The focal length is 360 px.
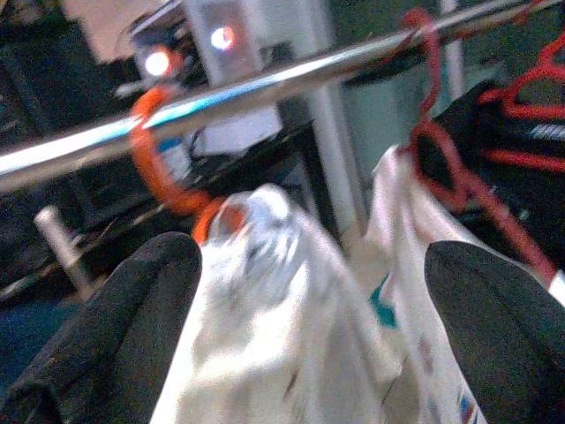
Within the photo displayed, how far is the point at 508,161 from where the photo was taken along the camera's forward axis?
0.341 metres

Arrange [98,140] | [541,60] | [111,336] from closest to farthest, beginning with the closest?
[111,336] < [98,140] < [541,60]

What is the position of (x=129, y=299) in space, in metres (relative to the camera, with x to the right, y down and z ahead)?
(-0.029, 0.017, 0.068)

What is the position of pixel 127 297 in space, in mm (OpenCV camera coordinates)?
(-30, 16, 69)

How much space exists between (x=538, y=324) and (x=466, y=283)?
0.019 m

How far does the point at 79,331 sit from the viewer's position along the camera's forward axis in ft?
0.204

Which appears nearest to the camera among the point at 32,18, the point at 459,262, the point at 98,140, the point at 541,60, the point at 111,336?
the point at 111,336

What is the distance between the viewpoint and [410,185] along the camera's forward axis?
0.345 metres

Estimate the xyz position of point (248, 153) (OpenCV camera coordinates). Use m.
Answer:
(-0.098, -0.163, 0.994)

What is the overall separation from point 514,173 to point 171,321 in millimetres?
361

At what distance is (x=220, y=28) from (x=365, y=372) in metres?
0.885

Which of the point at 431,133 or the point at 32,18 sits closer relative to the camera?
the point at 431,133

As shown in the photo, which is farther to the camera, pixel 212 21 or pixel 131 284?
pixel 212 21

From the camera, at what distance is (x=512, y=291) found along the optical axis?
73 millimetres

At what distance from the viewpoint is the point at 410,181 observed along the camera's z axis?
344mm

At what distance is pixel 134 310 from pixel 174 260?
1.9cm

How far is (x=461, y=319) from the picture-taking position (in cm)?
8.4

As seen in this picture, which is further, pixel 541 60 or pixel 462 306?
pixel 541 60

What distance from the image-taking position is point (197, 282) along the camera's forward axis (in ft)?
0.313

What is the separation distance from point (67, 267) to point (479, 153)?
71.5 centimetres

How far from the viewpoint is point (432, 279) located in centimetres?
10.0

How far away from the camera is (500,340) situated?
6.9 centimetres
